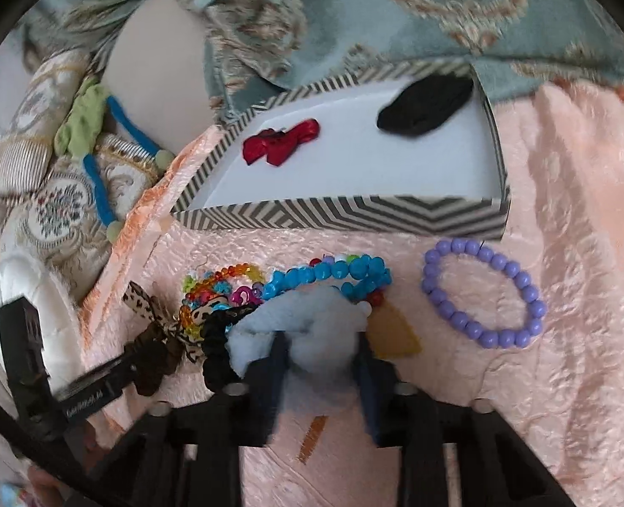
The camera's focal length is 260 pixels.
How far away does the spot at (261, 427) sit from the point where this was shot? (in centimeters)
6.2 cm.
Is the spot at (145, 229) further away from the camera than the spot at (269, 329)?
Yes.
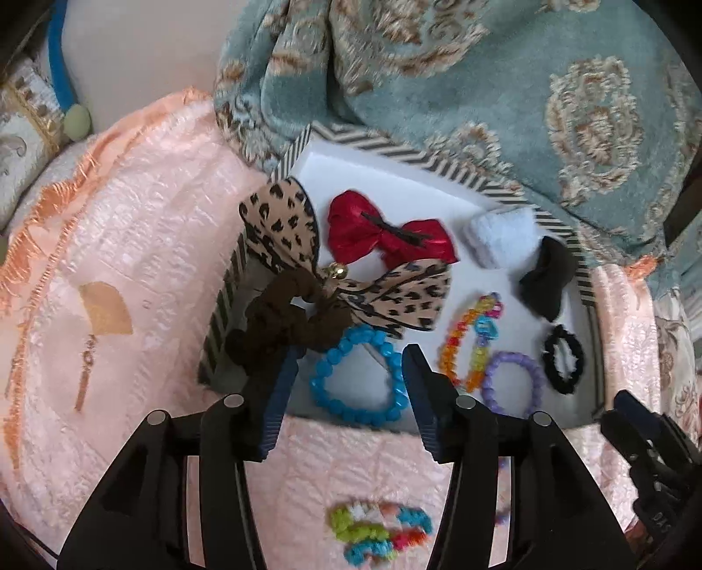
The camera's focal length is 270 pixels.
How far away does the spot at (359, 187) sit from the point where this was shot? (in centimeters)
23.1 cm.
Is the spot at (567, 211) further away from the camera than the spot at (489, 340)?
Yes.
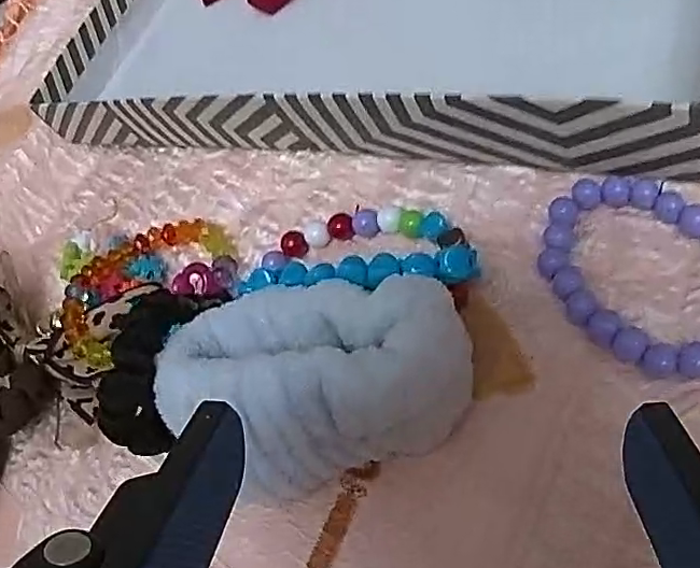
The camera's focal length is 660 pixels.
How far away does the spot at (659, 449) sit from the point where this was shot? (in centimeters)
9.1 cm.
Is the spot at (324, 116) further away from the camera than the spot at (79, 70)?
No.
